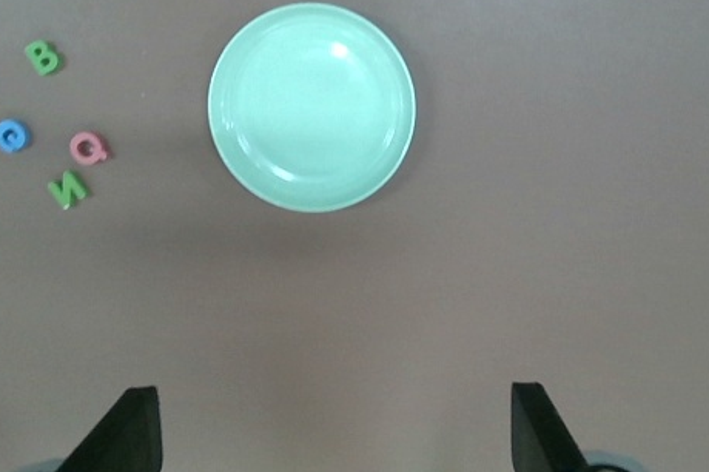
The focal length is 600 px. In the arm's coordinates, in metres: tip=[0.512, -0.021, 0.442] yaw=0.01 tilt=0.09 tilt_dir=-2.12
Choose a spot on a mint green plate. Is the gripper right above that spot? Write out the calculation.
Mint green plate: at (312, 97)
Where the gripper would land: (381, 153)
Error right in the picture ≈ -0.067 m
Error up in the picture ≈ 0.055 m
Picture right, in the arm's axes = (cos(yaw), sin(yaw)) = (cos(0.01), sin(0.01)) = (1.000, 0.010)
Picture up, in the arm's axes = (-sin(yaw), cos(yaw)) = (-0.010, 1.000)
Move = error right × picture right + error up × picture up = -0.067 × (1.000, 0.010) + 0.055 × (-0.010, 1.000) = (-0.068, 0.054) m
New position = tip + move = (0.512, -0.021) + (-0.068, 0.054) = (0.444, 0.033) m
Distance to move = √((-0.068)² + 0.054²) = 0.087 m
Lined up (within 0.02 m)? 0.087 ≥ 0.02, so no
